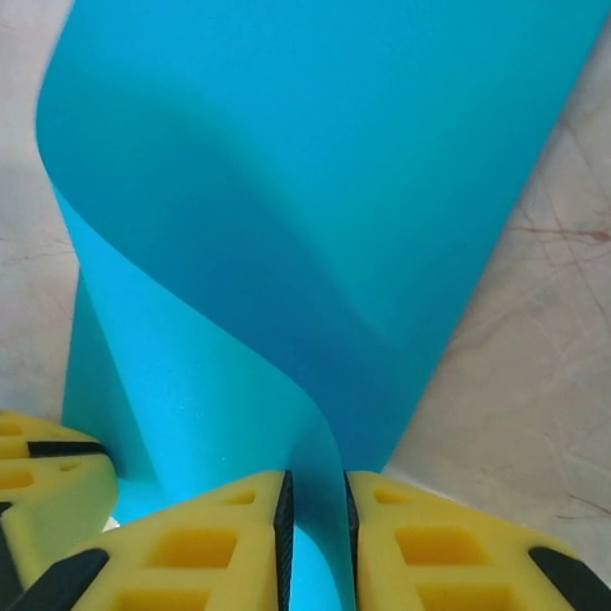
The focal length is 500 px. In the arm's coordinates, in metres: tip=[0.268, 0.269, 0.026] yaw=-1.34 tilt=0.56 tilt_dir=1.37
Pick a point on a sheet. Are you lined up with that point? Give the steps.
Sheet: pixel (288, 191)
Going straight down, the gripper lands at: (323, 486)
Gap right in the image: about -0.011 m
Gap up in the image: about 0.055 m
Image right, in the arm's axes = (cos(yaw), sin(yaw)) = (cos(-1.34), sin(-1.34)) = (0.229, -0.973)
Image up, in the arm's axes = (-sin(yaw), cos(yaw)) = (0.973, 0.229)
Move = gap right * image right + gap up * image up = -0.011 * (0.229, -0.973) + 0.055 * (0.973, 0.229) = (0.051, 0.023) m
New position = tip + move = (0.268, 0.269) + (0.051, 0.023) = (0.319, 0.292) m
Length of the move = sqrt(0.051^2 + 0.023^2) = 0.056 m
Lined up (within 0.02 m)? 0.056 >= 0.02, so no
